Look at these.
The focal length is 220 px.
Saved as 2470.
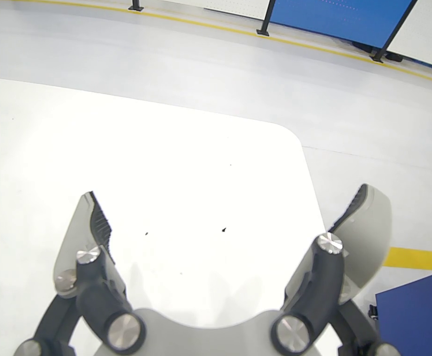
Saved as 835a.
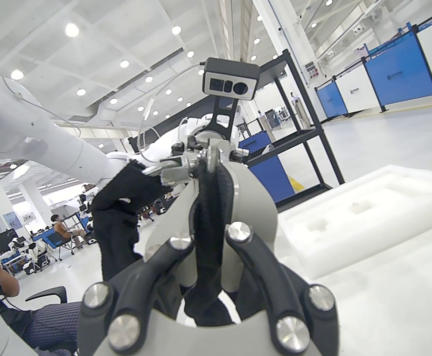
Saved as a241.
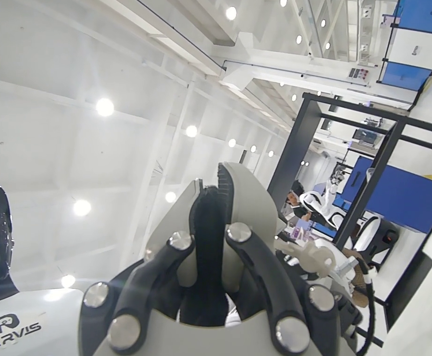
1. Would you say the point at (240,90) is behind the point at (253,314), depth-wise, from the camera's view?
yes
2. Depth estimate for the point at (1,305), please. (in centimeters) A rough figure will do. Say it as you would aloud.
thirty-one centimetres
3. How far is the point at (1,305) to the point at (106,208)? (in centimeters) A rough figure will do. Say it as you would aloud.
three hundred fifty-one centimetres
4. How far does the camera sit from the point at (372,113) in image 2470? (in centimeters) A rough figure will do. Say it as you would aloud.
one hundred eighty centimetres
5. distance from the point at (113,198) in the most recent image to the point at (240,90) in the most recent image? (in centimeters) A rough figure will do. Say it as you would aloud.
two hundred eighty-four centimetres
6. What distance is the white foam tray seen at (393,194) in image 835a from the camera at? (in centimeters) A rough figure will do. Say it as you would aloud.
forty centimetres
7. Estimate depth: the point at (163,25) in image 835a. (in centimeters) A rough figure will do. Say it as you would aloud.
four hundred twenty centimetres
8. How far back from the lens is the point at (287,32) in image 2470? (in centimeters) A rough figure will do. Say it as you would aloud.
two hundred sixty centimetres
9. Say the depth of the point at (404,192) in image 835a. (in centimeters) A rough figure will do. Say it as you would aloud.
thirty-nine centimetres
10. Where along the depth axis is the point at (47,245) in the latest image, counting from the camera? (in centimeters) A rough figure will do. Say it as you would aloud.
two hundred ninety-nine centimetres
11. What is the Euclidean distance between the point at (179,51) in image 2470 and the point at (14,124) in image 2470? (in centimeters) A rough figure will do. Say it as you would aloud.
one hundred eighty-seven centimetres
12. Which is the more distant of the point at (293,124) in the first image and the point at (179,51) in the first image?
the point at (179,51) in the first image
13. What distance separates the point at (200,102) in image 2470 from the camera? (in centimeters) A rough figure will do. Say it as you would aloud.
one hundred fifty-two centimetres
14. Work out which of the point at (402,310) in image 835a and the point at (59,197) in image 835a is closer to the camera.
the point at (402,310) in image 835a
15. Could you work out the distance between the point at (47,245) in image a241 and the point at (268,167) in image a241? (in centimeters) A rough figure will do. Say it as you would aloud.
five hundred four centimetres
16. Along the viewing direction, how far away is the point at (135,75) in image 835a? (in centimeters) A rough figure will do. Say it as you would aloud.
five hundred eighteen centimetres
